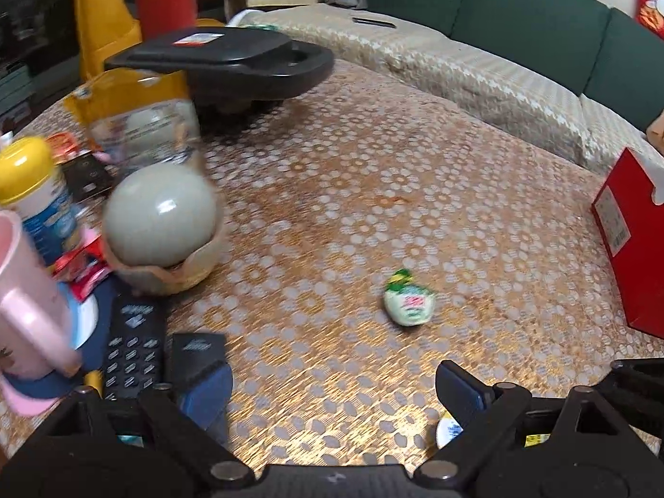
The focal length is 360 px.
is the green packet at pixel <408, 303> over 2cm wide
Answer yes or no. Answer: Yes
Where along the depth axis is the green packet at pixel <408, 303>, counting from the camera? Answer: Looks like 0.248m.
